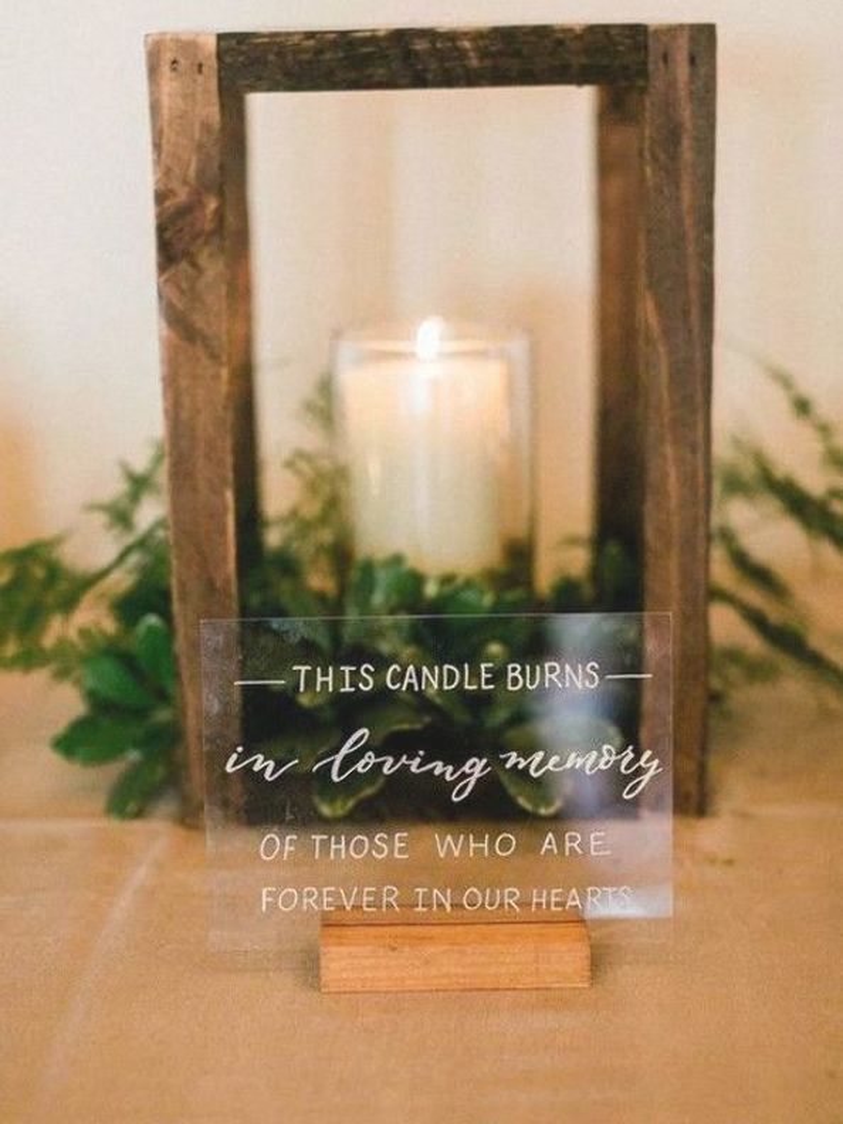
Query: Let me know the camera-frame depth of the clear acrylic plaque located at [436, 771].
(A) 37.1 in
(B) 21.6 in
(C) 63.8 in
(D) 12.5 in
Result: A
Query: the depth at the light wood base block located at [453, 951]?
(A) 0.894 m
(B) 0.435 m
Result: A
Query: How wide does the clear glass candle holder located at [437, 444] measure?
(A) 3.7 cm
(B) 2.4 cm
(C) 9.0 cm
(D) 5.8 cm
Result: C
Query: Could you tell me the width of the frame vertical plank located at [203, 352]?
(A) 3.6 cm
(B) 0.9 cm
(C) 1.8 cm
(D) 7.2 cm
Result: A
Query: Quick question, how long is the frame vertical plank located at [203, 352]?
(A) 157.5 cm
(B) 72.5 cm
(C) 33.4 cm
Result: C
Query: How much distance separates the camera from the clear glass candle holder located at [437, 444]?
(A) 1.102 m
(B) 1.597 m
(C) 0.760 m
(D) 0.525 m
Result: A
